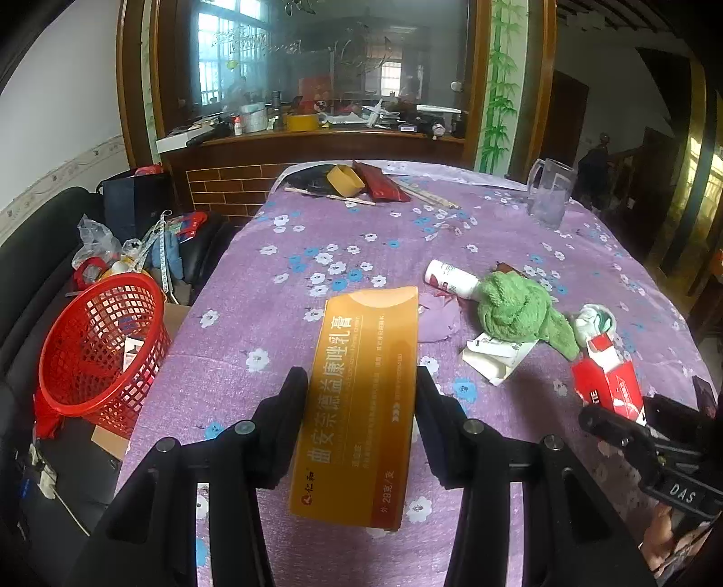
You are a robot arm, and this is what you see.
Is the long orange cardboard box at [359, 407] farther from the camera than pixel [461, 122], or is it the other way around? pixel [461, 122]
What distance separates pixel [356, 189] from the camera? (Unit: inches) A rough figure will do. 20 in
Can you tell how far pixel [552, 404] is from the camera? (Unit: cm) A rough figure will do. 21 cm
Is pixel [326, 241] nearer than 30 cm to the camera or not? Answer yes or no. no
